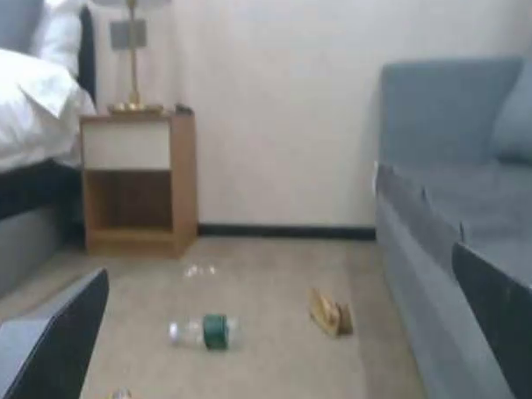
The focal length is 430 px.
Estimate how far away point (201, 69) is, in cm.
196.4
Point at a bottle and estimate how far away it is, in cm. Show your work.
Location: (213, 331)
Endpoints: (168, 332), (237, 332)
Size in pixels = 237 - 168 = 69 px
Physical size ≈ 17.3 cm
Distance from the camera = focal length × physical size / size in pixels = 430 × 17.3 / 69 = 107.8 cm
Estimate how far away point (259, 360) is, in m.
1.029
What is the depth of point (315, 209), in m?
1.969
